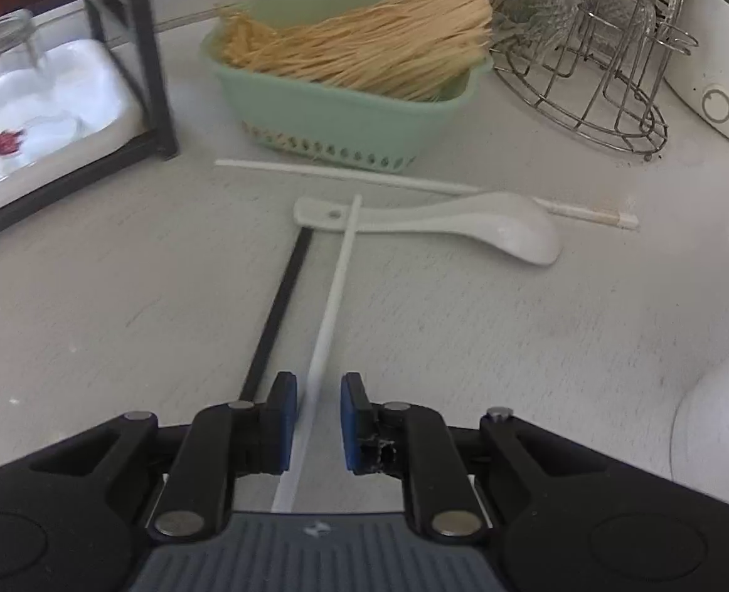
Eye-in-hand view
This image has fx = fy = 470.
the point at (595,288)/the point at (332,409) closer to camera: the point at (332,409)
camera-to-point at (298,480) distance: 15.7 centimeters
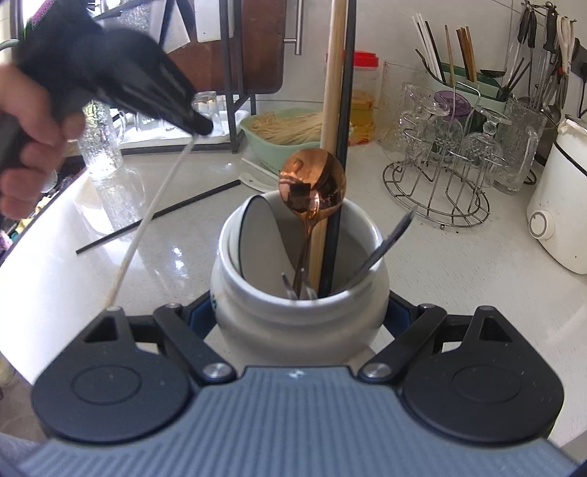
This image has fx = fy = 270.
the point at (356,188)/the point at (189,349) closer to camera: the point at (189,349)
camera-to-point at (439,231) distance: 29.1 centimeters
